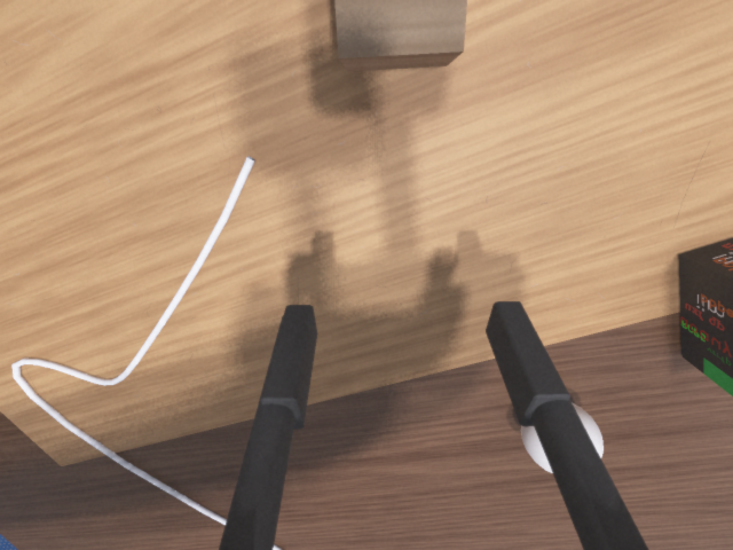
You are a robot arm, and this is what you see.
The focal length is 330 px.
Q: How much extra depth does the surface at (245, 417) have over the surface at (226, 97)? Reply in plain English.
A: With the surface at (226, 97) set to zero depth, the surface at (245, 417) sits at 8.0cm.
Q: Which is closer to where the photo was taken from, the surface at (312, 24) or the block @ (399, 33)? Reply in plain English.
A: Between the block @ (399, 33) and the surface at (312, 24), the nearer to the camera turns out to be the block @ (399, 33).
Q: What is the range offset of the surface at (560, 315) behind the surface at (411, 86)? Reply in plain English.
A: The front-to-back separation from the surface at (411, 86) back to the surface at (560, 315) is 4.1cm.
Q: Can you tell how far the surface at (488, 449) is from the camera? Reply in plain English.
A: The surface at (488, 449) appears at a camera distance of 22.2cm.
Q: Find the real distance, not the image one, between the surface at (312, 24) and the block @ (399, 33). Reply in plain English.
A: Straight-line distance, the surface at (312, 24) to the block @ (399, 33): 4.6cm.
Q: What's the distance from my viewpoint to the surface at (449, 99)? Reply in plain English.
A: The image puts the surface at (449, 99) at a depth of 13.6cm.
